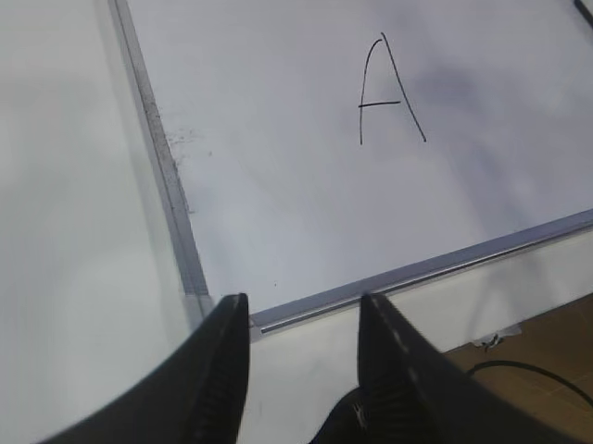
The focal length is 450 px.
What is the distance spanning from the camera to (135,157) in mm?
390

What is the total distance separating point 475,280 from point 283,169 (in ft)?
0.620

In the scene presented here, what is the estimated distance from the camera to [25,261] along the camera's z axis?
13.44 inches

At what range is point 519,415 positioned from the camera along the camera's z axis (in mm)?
68

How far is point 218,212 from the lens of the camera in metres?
0.375

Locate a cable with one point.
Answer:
(525, 365)

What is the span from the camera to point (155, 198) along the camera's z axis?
1.234 ft

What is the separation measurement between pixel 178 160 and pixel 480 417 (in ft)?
1.166

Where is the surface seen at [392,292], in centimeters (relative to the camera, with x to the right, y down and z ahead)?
(7.8, 7.0, 37.1)

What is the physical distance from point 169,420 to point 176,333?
284 mm

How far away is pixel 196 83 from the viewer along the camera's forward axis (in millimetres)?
426

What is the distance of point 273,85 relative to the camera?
438mm

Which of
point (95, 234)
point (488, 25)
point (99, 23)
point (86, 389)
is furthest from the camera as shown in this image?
point (488, 25)

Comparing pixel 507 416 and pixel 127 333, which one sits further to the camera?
pixel 127 333

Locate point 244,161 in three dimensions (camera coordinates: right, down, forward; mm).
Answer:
(-46, -40, 399)

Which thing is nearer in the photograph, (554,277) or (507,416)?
(507,416)

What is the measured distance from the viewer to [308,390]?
331 millimetres

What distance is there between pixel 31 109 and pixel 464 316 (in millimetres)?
405
